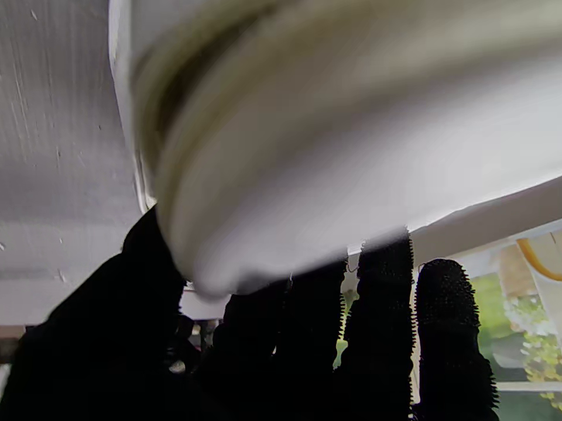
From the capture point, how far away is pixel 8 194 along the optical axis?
0.785 ft

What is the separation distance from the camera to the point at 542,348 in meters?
0.50

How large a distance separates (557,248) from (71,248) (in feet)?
2.20

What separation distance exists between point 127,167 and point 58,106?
2.41 inches

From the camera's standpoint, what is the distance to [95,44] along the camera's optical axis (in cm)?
13.5

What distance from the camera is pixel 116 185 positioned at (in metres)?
0.24

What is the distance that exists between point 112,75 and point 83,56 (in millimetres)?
13

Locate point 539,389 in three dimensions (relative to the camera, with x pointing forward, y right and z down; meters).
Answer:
(0.493, 0.419, 0.289)

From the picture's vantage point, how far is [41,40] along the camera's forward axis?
134mm

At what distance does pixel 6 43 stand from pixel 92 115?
4.7 centimetres

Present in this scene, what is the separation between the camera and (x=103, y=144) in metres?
0.20

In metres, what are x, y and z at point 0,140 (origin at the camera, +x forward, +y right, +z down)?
(0.187, -0.161, -0.040)

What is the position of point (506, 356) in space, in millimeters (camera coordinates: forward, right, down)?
(530, 389, 253)

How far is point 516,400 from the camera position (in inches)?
20.10

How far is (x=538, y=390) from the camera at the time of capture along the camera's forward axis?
494mm

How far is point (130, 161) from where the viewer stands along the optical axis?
0.22 m

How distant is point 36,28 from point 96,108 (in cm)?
4.6
